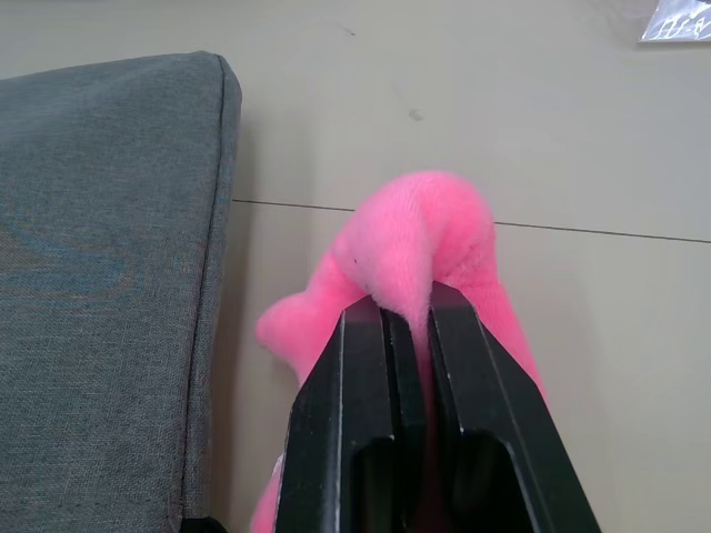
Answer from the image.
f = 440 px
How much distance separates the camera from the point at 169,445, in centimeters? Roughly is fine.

10

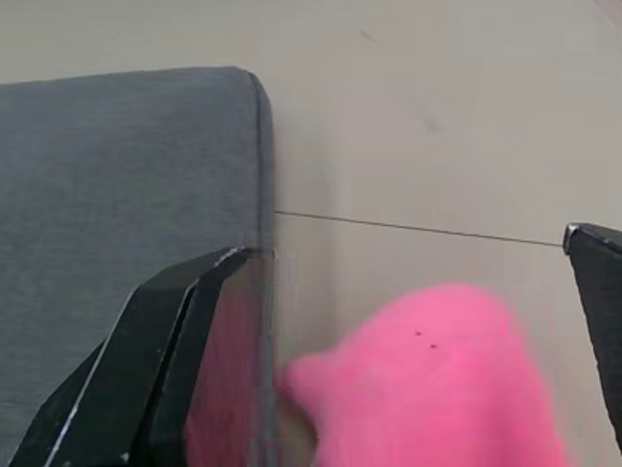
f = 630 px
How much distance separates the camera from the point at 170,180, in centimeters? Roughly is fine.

27

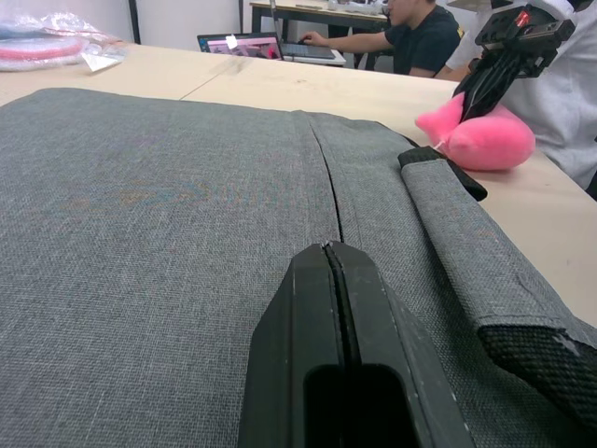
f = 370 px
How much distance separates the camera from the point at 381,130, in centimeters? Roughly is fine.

24

